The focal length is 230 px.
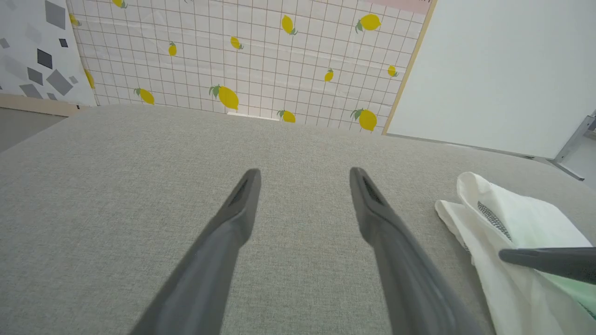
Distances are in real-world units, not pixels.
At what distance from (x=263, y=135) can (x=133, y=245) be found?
9.49 inches

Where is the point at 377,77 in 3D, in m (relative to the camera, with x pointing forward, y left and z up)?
(0.888, -0.318, 0.320)

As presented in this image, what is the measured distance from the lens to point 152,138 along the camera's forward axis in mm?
338

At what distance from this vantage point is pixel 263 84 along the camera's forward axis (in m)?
0.914

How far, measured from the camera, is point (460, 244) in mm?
248

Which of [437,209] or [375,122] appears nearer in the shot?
[437,209]

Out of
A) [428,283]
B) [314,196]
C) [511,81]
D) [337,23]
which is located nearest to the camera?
[428,283]

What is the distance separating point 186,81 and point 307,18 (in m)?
0.531

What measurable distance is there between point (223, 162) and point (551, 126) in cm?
171.9

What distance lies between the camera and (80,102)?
3.231 feet

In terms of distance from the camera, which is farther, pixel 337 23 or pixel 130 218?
pixel 337 23

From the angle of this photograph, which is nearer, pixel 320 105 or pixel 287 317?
pixel 287 317

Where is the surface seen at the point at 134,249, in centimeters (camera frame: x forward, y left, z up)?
(19.3, 14.1, -7.9)

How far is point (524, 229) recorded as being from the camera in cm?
22.3

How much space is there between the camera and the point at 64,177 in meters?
0.249

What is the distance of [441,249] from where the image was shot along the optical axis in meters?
0.238

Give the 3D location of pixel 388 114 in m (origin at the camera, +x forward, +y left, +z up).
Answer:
(0.966, -0.391, 0.191)

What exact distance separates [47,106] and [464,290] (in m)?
1.583

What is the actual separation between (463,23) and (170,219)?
1.247 meters

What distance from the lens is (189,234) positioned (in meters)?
0.213

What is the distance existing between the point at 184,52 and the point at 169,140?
2.235 feet

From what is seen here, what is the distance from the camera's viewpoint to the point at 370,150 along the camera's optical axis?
401 mm

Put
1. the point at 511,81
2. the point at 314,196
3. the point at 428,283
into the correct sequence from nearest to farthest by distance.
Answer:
the point at 428,283 → the point at 314,196 → the point at 511,81
